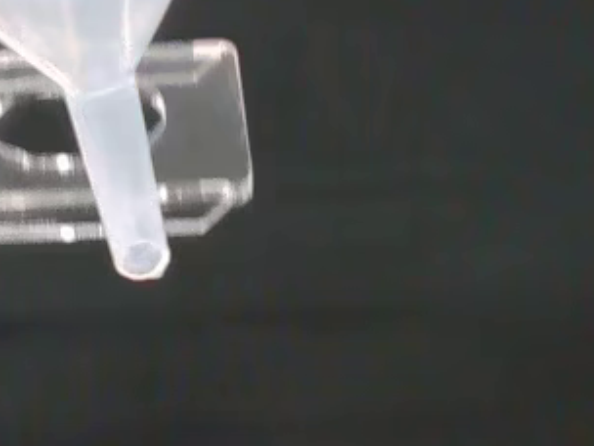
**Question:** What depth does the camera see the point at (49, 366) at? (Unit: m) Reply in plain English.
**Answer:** Close to 0.502 m.

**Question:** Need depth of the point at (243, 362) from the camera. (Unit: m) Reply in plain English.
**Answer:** Looks like 0.508 m.

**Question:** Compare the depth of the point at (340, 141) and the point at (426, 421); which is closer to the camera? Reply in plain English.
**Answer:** The closer one is the point at (426, 421).

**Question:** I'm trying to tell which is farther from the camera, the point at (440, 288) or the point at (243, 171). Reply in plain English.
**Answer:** Looks like the point at (440, 288).

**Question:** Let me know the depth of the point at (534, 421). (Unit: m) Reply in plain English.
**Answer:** The depth is 0.485 m.

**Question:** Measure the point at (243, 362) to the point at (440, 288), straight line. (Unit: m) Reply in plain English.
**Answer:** Close to 0.104 m.

